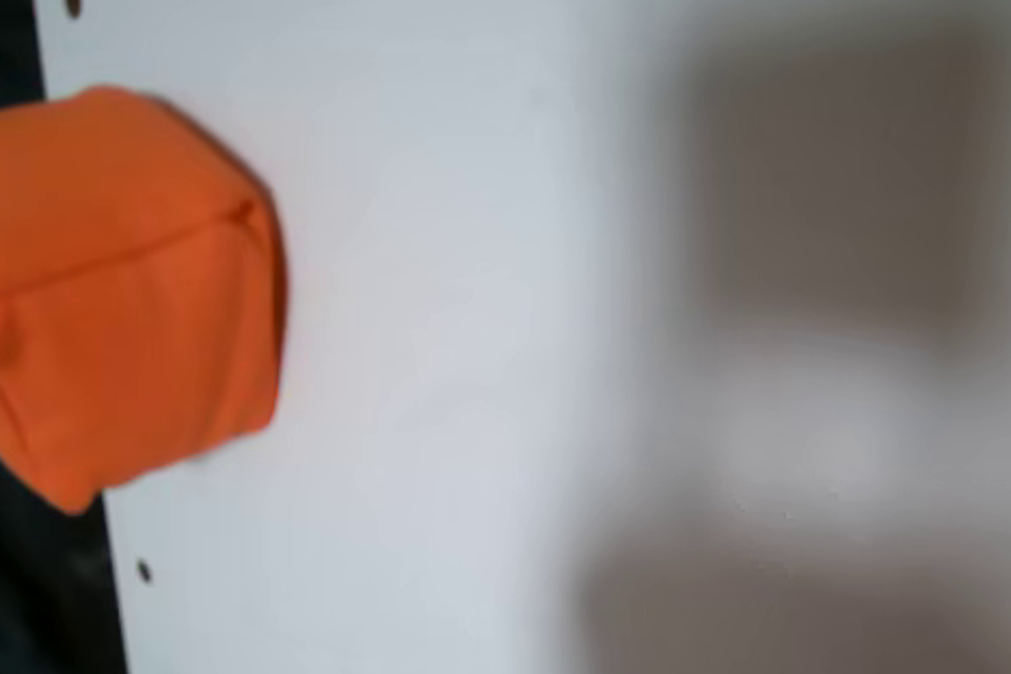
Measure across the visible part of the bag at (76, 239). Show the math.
Real size ≈ 7.1 cm
Edges: (16, 107), (177, 460)
Size in pixels = √((177 − 16)² + (460 − 107)²) = 388 px
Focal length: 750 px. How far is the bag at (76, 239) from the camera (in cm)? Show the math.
Depth = focal length × real size / size in pixels = 750 × 7.1 / 388 = 13.7 cm
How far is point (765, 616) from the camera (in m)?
0.108
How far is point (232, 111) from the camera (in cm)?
14.1
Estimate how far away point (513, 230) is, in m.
0.112
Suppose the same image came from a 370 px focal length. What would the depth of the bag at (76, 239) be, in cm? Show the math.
Depth = focal length × real size / size in pixels = 370 × 7.1 / 388 = 6.8 cm
